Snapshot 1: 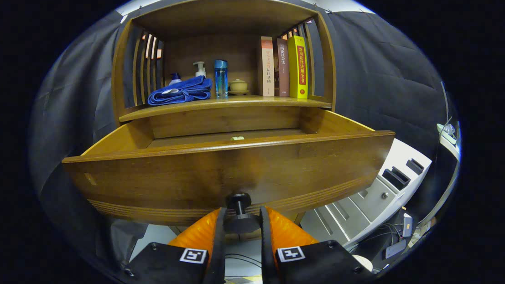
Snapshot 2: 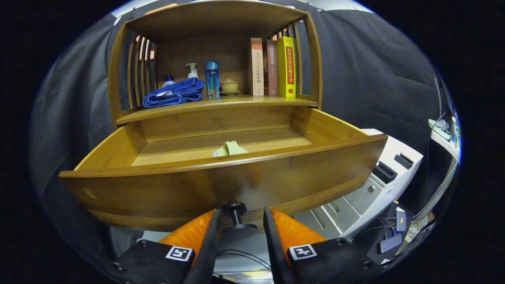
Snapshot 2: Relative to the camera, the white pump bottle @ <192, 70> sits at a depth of 541 millimetres.
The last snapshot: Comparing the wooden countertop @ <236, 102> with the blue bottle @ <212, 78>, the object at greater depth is the blue bottle.
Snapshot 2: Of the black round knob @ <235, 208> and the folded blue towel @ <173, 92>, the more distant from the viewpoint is the folded blue towel.
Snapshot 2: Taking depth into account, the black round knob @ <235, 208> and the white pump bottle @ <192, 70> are 641 millimetres apart.
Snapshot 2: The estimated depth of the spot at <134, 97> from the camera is 353 millimetres.
